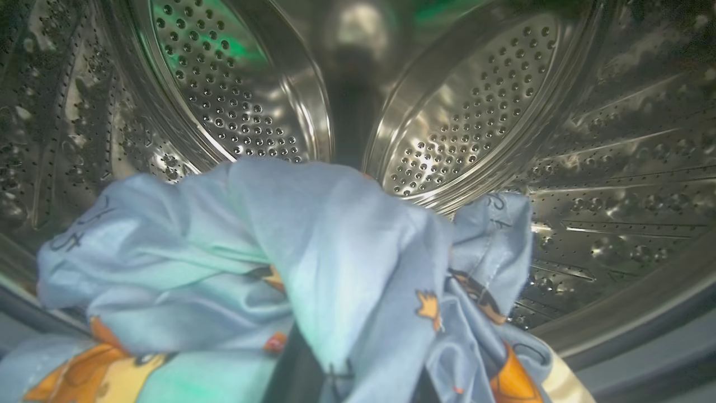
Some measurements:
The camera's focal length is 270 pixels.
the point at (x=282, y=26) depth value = 28.1 cm
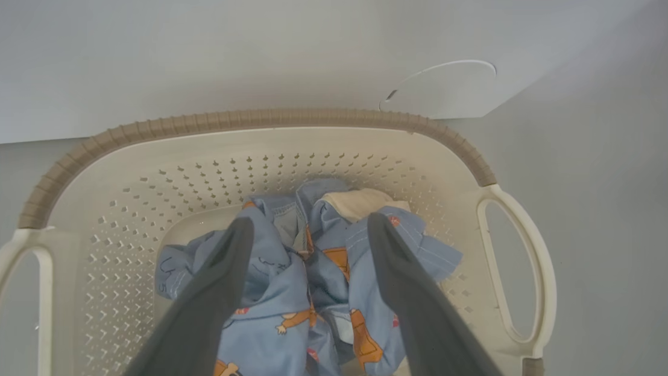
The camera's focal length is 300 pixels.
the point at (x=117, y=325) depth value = 19.7 cm
